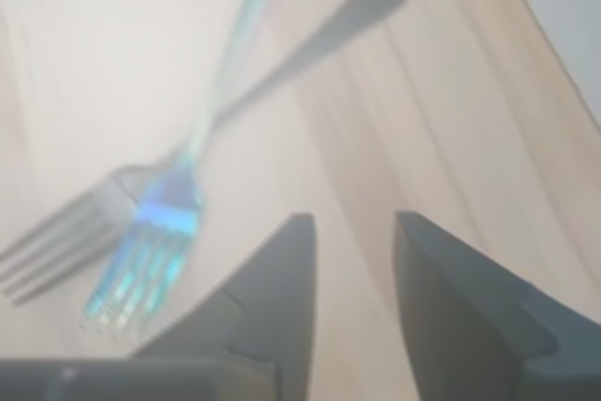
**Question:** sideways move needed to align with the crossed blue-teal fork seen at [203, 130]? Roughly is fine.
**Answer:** Should be 5 centimetres to the left.

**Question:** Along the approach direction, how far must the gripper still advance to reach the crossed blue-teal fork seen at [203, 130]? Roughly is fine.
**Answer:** I'd say 13 centimetres.

